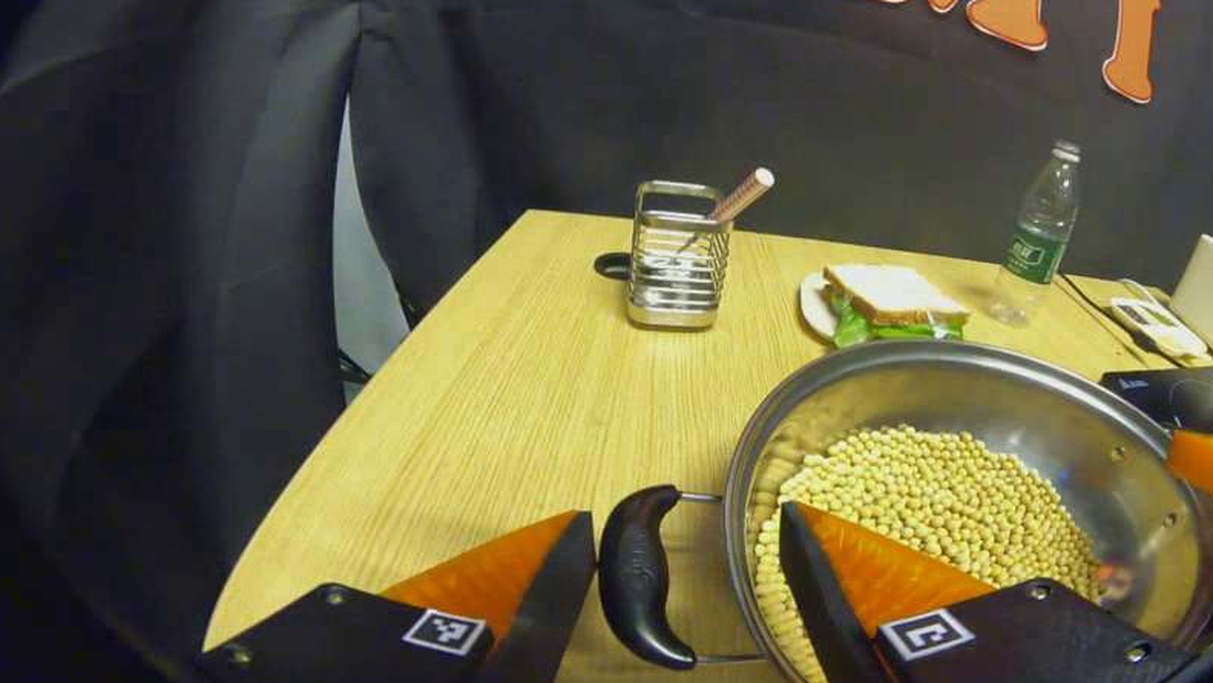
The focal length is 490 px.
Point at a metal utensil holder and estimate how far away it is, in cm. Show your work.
Position in the image: (678, 260)
Opposite edges: (630, 251), (726, 260)
Span in the image = √((726 - 630)² + (260 - 251)²) = 96 px
Real span ≈ 7.2 cm
Distance from the camera = focal length · real span / span in the image = 490 · 7.2 / 96 = 36.8 cm
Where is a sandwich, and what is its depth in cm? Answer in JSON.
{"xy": [890, 306], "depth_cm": 36.0}
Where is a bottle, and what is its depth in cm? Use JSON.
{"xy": [1046, 218], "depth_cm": 38.6}
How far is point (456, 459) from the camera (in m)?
0.225
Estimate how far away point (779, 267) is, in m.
0.505
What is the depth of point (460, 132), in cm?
64.8
